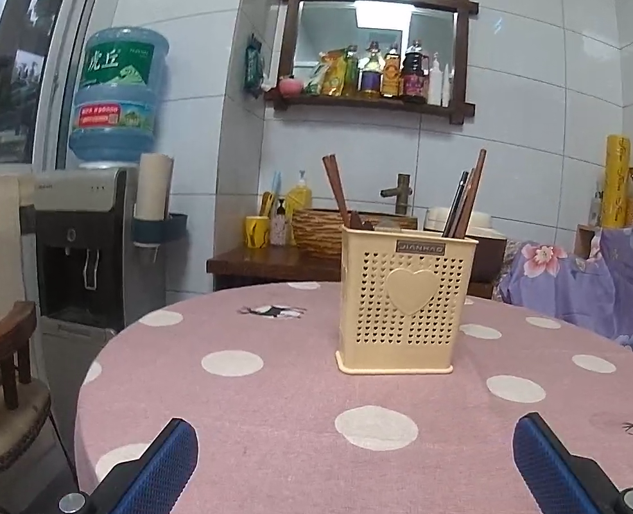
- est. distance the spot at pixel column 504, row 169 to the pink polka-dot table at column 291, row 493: 144 cm
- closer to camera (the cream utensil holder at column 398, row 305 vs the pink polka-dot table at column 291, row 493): the pink polka-dot table
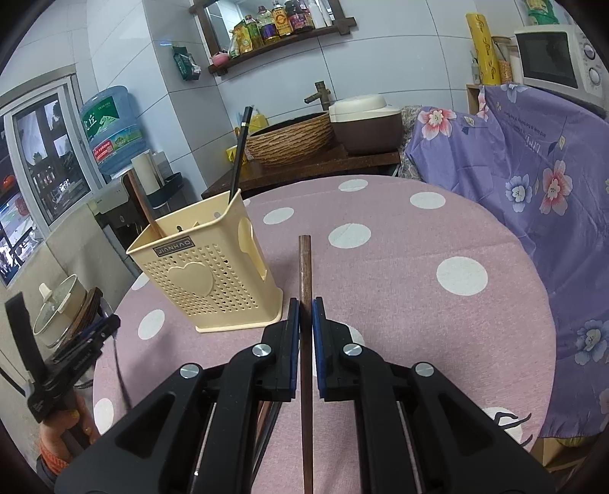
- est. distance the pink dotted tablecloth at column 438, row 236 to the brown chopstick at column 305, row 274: 27 cm
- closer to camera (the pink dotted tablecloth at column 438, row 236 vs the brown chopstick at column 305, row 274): the brown chopstick
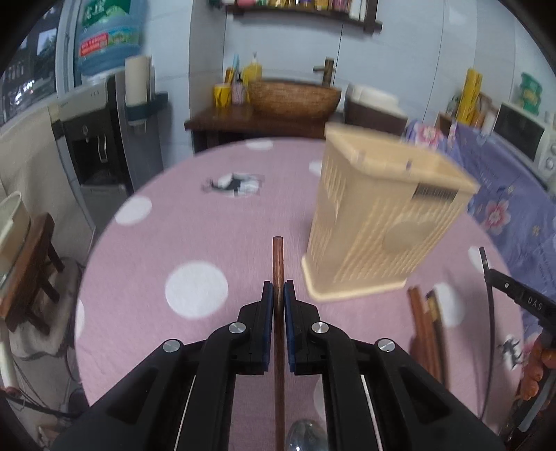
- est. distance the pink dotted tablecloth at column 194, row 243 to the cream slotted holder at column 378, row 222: 21 cm
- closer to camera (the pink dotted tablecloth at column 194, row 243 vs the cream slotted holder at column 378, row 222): the cream slotted holder
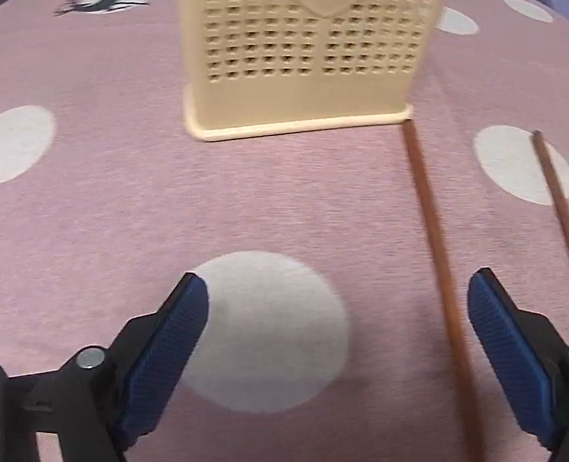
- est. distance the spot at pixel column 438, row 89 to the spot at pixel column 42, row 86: 28 cm
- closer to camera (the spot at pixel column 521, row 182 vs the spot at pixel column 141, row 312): the spot at pixel column 141, row 312
